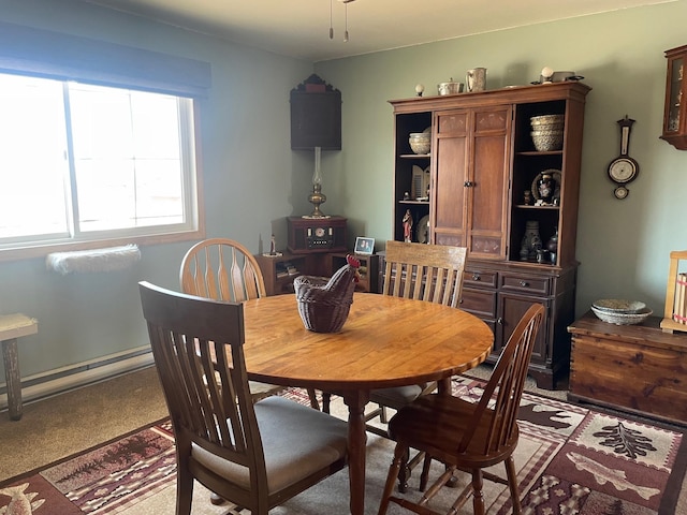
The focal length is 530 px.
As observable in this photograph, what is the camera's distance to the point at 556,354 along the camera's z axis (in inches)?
127

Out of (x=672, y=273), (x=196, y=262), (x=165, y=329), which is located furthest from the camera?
(x=672, y=273)

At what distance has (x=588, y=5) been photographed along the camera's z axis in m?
3.10

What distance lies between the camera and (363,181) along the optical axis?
438 cm

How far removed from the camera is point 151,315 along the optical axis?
148cm

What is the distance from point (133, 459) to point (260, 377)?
1276 mm

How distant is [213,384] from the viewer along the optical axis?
55.7 inches

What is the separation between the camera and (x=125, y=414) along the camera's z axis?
2838 millimetres

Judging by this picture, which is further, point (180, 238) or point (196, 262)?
point (180, 238)

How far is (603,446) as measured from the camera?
2512 mm

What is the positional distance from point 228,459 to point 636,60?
10.5ft

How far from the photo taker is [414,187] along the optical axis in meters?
4.04

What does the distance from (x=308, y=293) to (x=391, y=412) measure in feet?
4.22

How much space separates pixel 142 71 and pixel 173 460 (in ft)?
7.49

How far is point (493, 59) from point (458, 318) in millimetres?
2277

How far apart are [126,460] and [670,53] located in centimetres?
347

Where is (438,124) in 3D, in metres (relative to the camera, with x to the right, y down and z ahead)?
(0.64, -0.89, 3.54)

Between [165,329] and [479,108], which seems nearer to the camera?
[165,329]

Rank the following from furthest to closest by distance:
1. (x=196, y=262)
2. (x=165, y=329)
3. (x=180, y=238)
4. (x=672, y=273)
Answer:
(x=180, y=238) → (x=672, y=273) → (x=196, y=262) → (x=165, y=329)

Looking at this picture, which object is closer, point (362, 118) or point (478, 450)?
point (478, 450)

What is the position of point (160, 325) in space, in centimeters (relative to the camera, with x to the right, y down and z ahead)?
(-51, 19, 147)

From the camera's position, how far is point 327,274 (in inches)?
173

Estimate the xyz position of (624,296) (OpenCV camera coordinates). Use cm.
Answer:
(179, 25, 336)
